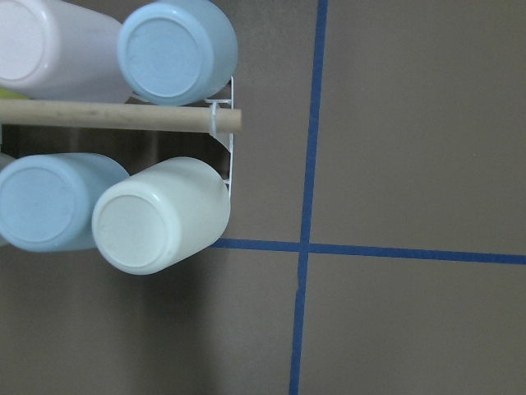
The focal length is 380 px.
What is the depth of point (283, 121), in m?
0.38
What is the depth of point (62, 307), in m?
0.38
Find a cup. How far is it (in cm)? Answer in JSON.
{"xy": [156, 218], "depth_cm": 22.3}
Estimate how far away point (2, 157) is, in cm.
28.9
